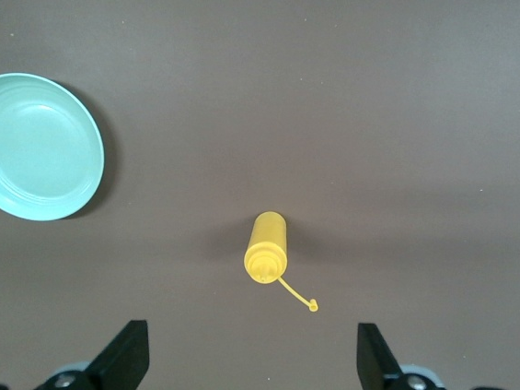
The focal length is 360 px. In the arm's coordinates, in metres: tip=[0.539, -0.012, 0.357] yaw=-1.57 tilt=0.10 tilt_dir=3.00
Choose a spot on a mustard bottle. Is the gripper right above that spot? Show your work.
Mustard bottle: pixel (264, 245)
Going straight down, the gripper lands at: (273, 188)
Error right in the image ≈ -0.006 m
Error up in the image ≈ -0.037 m
Image right, in the arm's axes = (cos(yaw), sin(yaw)) = (cos(-1.57), sin(-1.57)) = (0.001, -1.000)
Image up, in the arm's axes = (-sin(yaw), cos(yaw)) = (1.000, 0.001)
Move = error right × image right + error up × image up = -0.006 × (0.001, -1.000) + (-0.037) × (1.000, 0.001) = (-0.037, 0.006) m
Target = tip + move = (0.539, -0.012) + (-0.037, 0.006) = (0.502, -0.006) m
Distance to move = √((-0.037)² + 0.006²) = 0.037 m
Lined up (within 0.02 m)? 0.037 ≥ 0.02, so no
